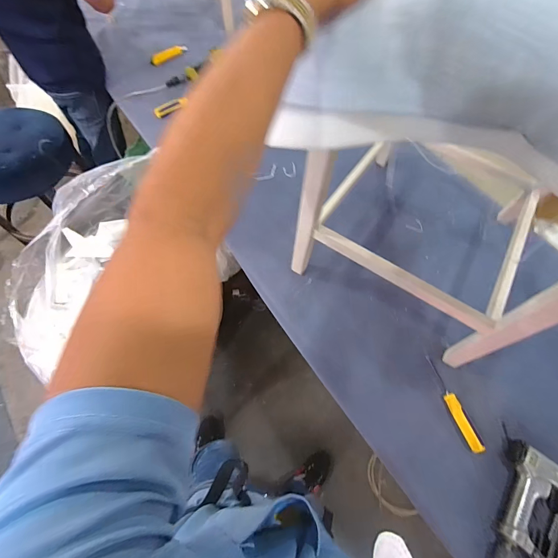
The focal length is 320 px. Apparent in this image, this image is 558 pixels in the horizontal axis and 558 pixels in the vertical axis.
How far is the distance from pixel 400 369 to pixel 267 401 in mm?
823

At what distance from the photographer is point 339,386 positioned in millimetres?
763

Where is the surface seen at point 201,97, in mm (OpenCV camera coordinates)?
(-52, -122, 213)

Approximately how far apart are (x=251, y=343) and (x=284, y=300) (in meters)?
0.720

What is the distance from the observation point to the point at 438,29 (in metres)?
0.278

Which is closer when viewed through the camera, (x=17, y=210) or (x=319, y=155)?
(x=319, y=155)

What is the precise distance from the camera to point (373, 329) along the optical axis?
79.9cm

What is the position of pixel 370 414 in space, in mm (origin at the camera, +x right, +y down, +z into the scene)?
(213, 312, 742)

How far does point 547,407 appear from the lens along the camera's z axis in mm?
705

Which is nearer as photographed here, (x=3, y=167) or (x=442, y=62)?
(x=442, y=62)

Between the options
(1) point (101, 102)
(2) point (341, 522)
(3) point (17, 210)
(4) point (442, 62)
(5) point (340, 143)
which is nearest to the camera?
(4) point (442, 62)

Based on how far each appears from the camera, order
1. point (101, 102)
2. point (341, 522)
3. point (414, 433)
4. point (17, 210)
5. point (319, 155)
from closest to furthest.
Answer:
point (319, 155) < point (414, 433) < point (101, 102) < point (341, 522) < point (17, 210)

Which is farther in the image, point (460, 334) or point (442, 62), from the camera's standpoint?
point (460, 334)

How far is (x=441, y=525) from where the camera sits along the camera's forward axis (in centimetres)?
64.4

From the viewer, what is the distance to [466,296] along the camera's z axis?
787 mm

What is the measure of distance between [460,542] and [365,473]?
73.9cm

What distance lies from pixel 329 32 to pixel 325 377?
0.669 metres

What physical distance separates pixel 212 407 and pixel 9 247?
1408 millimetres

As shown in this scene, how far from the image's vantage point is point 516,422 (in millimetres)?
696

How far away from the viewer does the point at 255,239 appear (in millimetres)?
904

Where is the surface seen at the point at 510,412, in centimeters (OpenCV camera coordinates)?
(51.6, 29.6, 70.8)

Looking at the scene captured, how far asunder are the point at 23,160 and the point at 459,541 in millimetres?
1782

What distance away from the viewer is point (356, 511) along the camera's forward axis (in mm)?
1291
